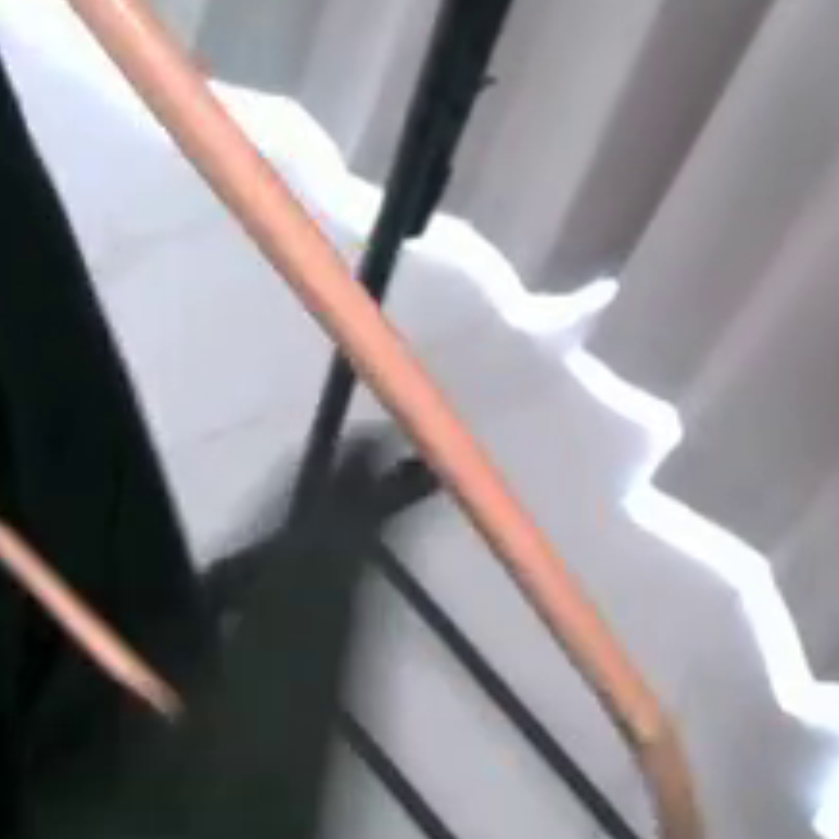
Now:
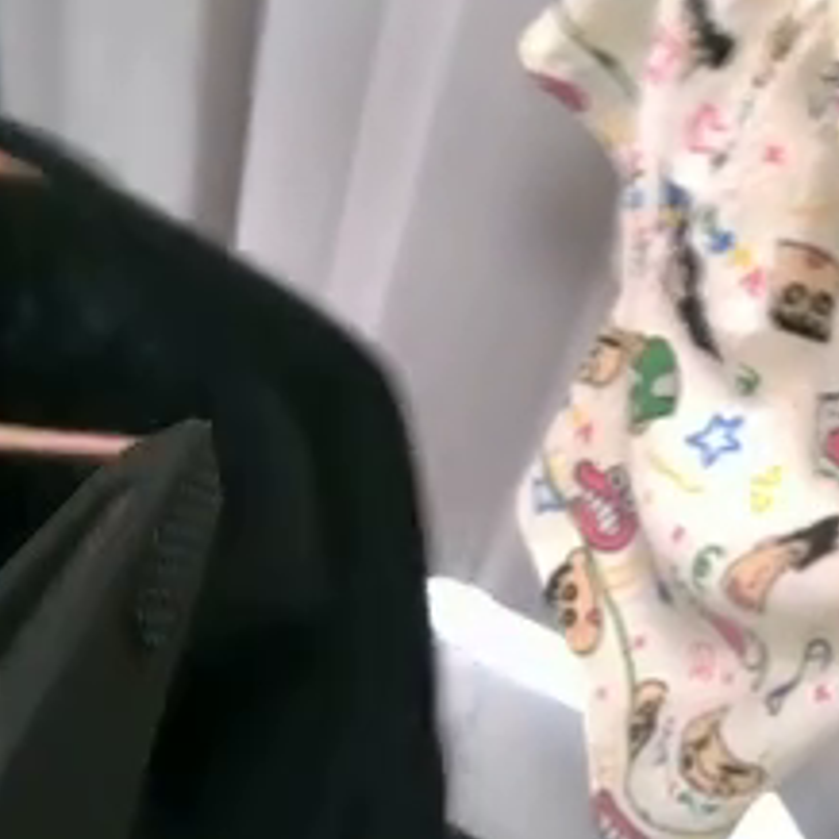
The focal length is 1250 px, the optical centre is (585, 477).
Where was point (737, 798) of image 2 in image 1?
out of view
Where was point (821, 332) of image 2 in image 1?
out of view
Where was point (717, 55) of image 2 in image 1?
out of view
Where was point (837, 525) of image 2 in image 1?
out of view
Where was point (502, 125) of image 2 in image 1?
out of view
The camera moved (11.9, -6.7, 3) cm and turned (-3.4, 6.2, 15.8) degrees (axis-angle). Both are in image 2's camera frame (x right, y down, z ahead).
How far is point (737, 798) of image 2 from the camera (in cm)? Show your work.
In image 1: out of view, so can't triangulate
Estimated depth ~ 56.8 cm
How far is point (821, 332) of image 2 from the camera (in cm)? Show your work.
In image 1: out of view, so can't triangulate
Estimated depth ~ 50.2 cm
